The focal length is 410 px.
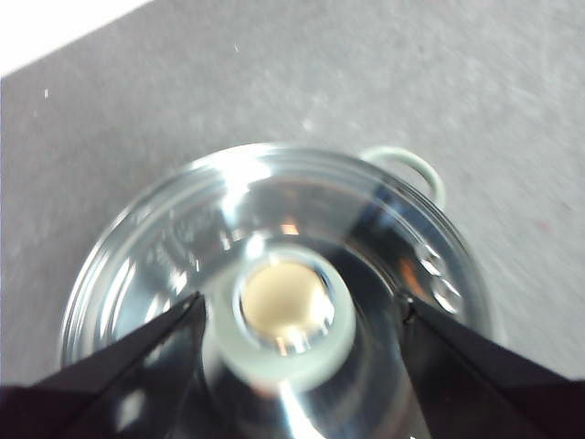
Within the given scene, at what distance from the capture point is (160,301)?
28.6cm

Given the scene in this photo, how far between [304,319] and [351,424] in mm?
169

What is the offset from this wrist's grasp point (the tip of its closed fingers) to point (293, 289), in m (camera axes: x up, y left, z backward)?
(-0.004, 0.002, -0.054)

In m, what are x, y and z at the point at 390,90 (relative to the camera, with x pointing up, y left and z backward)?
(0.152, -0.106, -0.485)

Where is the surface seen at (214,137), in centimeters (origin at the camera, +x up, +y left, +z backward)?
(8.9, 9.2, -44.8)

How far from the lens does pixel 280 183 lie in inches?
11.39

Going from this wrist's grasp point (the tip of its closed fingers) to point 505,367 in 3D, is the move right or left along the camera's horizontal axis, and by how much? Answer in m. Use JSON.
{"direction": "right", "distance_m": 0.042}

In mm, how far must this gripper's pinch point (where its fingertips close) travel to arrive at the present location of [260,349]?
71

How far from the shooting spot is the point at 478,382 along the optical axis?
83mm

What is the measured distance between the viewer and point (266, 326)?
0.18m

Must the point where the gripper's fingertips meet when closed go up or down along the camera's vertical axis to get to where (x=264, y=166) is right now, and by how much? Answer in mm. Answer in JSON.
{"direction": "up", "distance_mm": 63}

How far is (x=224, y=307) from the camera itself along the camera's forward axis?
0.20 m

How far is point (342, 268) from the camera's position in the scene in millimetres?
338

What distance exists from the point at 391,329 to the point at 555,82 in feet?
1.25

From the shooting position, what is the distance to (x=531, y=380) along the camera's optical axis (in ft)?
0.25

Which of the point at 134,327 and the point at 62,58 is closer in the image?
the point at 134,327

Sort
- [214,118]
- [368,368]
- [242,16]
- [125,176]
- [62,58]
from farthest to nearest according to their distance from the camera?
[242,16] → [62,58] → [214,118] → [125,176] → [368,368]

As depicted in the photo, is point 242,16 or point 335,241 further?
point 242,16

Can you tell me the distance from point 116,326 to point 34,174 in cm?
26.3

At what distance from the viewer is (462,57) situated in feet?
1.67

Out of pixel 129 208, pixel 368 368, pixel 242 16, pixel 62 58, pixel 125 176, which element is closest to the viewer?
pixel 129 208

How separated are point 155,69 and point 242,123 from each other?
0.420ft

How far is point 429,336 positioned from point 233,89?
1.406 ft

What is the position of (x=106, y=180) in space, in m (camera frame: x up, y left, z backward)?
(0.040, 0.195, -0.422)

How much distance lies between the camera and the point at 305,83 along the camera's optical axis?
0.48m

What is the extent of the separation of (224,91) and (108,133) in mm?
134

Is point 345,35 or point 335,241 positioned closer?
point 335,241
